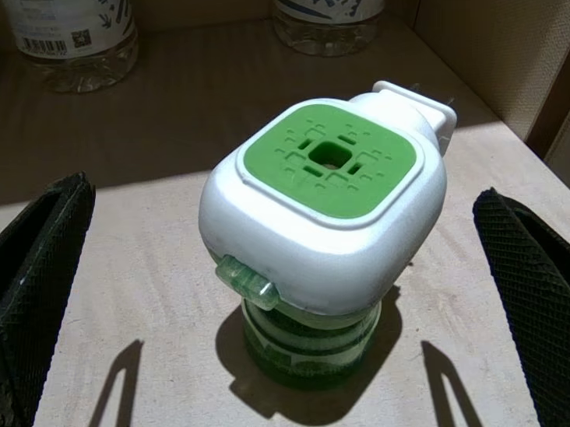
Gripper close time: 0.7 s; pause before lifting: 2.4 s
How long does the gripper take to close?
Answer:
The gripper takes 0.7 s to close.
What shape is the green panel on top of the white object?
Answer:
A square with rounded corners
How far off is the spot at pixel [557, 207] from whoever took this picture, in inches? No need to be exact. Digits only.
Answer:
9
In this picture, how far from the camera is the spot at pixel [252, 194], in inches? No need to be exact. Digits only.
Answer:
4
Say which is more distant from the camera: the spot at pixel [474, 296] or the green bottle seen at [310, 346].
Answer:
spot at pixel [474, 296]
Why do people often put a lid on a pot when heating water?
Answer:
A lid keeps the heat in, so the water boils faster.
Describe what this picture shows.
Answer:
A white and green plug-in device with a container of green liquid stands on a pale surface between two black gripper fingers, with two clear bottles behind it.
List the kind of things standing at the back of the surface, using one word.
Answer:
Bottles
